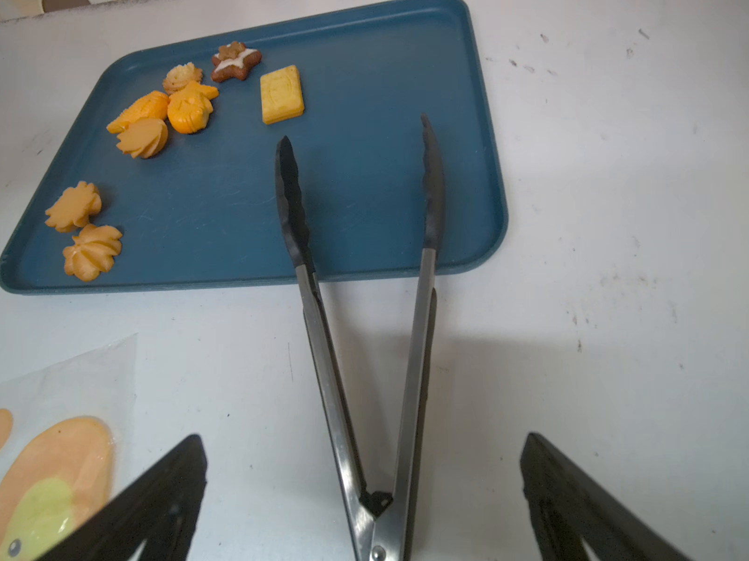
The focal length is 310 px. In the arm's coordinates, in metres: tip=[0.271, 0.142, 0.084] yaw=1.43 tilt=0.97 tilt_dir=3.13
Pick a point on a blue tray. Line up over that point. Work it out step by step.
Blue tray: at (386, 61)
Where the gripper would land: (386, 455)
Gap right in the image ≈ 0.012 m
Gap up in the image ≈ 0.301 m
Image right, in the arm's axes = (cos(yaw), sin(yaw)) = (cos(1.43), sin(1.43)) = (0.140, 0.990)
Image up, in the arm's axes = (-sin(yaw), cos(yaw)) = (-0.990, 0.140)
Move = gap right × image right + gap up × image up = 0.012 × (0.140, 0.990) + 0.301 × (-0.990, 0.140) = (-0.296, 0.054) m
New position = tip + move = (0.271, 0.142) + (-0.296, 0.054) = (-0.025, 0.196) m
Distance to move = √((-0.296)² + 0.054²) = 0.301 m
Lined up before moving (within 0.02 m)? 0.301 ≥ 0.02, so no
